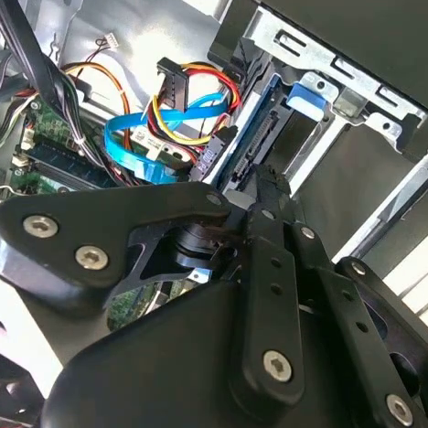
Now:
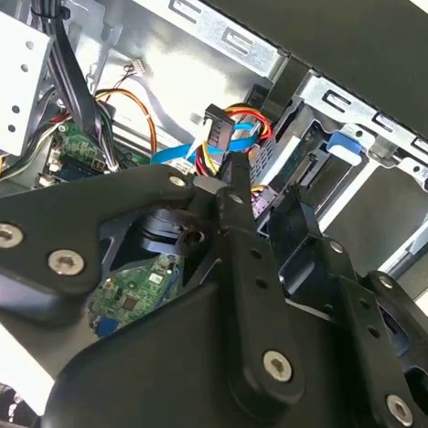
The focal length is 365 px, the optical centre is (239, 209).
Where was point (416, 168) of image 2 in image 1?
[386, 125]
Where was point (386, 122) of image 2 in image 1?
[346, 67]
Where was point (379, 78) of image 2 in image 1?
[334, 13]
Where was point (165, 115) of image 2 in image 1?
[142, 91]
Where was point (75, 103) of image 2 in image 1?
[27, 65]
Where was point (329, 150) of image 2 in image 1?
[291, 105]
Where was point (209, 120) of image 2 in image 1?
[162, 74]
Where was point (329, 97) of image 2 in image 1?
[282, 38]
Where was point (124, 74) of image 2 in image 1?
[97, 48]
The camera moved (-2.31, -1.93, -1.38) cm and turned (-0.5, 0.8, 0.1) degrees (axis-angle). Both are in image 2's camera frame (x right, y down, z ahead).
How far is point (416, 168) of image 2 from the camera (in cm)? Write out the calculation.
Same point in image 1: (386, 125)
Lens distortion: small
Corrected for the turn = (386, 125) rotated by (0.5, -0.8, -0.1) degrees = (380, 122)
Shift in y = 122 - 168 = -46 px
Pixels from centre = 122 - 209 = -87 px
Depth = (focal length · move down - pixels from centre · move ahead) / shift = (365 · (-1.93) - (-87) · (-1.38)) / (-46) = (-704.45 - 120.06) / (-46) = -824.51 / (-46) = 17.9 cm
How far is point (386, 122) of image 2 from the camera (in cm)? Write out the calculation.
Same point in image 1: (346, 67)
Lens distortion: small
Corrected for the turn = (346, 67) rotated by (0.5, -0.8, -0.1) degrees = (341, 64)
Shift in y = 64 - 122 = -58 px
Pixels from centre = 64 - 209 = -145 px
Depth = (focal length · move down - pixels from centre · move ahead) / shift = (365 · (-1.93) - (-145) · (-1.38)) / (-58) = (-704.45 - 200.1) / (-58) = -904.55 / (-58) = 15.6 cm
